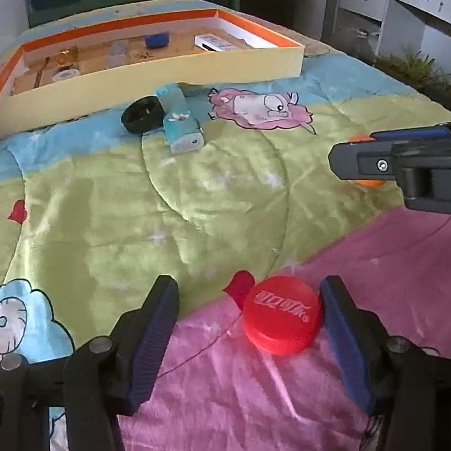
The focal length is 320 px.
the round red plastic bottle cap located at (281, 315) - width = 2.8 cm
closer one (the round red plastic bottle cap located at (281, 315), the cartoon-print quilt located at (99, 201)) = the round red plastic bottle cap
